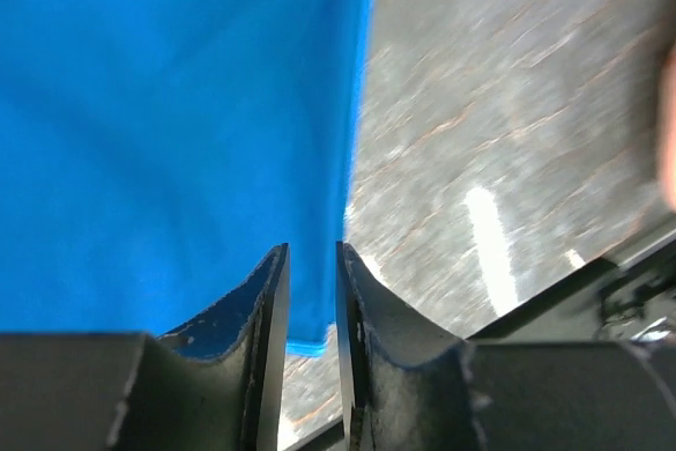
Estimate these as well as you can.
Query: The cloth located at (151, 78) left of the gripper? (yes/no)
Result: Yes.
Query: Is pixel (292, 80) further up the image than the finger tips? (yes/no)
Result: Yes.
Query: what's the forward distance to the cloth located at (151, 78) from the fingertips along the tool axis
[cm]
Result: Approx. 8.3 centimetres.
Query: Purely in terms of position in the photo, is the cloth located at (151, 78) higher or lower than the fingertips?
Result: Higher.
